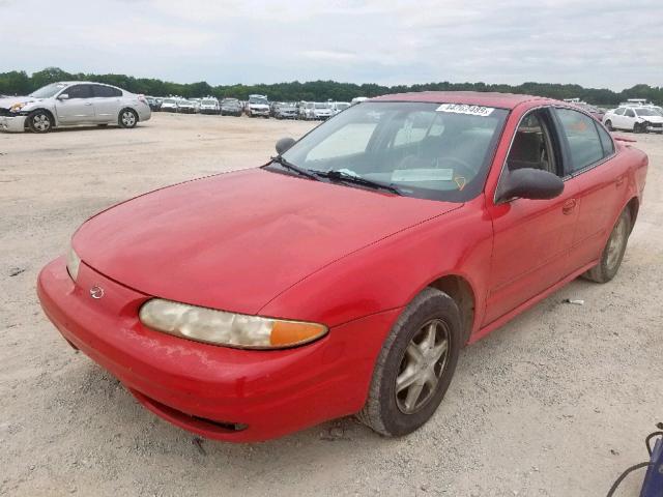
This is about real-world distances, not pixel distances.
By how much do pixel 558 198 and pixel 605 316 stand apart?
3.84ft

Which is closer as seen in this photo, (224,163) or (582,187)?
(582,187)

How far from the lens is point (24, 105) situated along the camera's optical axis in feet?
50.0

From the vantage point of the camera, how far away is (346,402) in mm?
2158

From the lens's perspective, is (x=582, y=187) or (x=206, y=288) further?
(x=582, y=187)

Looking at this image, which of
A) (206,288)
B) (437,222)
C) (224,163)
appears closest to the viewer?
(206,288)

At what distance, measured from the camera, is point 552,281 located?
11.6 feet

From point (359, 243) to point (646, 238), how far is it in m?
5.05

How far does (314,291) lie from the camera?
6.56 ft

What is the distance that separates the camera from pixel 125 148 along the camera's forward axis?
42.2ft

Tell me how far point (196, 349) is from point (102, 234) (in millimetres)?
990

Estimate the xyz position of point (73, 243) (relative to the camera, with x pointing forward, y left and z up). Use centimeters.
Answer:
(265, 125, 2)

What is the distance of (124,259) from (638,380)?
9.12 ft

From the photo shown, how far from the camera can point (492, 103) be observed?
335 centimetres

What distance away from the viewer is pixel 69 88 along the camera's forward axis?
1566cm

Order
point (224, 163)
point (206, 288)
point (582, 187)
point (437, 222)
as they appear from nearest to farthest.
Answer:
point (206, 288) < point (437, 222) < point (582, 187) < point (224, 163)

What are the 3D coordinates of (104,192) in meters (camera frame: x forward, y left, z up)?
(7.58, 3.14, 0.78)

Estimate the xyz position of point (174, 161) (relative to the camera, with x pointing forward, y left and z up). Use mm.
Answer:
(11094, 3166, 1766)

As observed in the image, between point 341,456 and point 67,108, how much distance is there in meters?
16.1

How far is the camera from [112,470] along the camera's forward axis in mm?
2238

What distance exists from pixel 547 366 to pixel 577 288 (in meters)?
1.48

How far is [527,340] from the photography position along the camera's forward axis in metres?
3.54

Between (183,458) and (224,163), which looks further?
(224,163)
